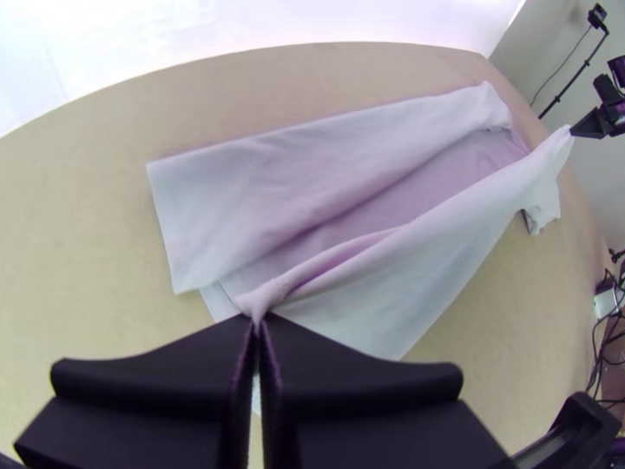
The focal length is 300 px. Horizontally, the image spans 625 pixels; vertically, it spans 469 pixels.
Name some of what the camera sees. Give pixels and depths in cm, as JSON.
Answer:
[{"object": "cloth", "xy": [381, 174], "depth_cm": 31.6}]

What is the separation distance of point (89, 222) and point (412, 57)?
22.84 inches

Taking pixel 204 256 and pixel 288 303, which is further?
pixel 204 256

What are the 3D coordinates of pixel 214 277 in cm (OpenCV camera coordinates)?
(-7.5, 3.4, 22.3)

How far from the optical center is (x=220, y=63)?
1.080 ft

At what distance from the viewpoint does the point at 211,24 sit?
0.311 m

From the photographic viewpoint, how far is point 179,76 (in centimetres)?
30.2

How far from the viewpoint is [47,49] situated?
18.5 centimetres

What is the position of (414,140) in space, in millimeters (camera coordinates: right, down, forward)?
(134, -119, 358)

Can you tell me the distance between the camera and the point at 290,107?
1.059 ft

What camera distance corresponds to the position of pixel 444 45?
2.026 feet

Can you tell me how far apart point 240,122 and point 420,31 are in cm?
53.6

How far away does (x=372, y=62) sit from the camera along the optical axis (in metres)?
0.424

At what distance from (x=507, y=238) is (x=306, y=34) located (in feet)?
1.405

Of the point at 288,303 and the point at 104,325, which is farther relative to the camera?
the point at 104,325

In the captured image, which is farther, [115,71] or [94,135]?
[115,71]

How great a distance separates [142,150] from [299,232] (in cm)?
17.0

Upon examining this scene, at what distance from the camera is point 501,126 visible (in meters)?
0.456
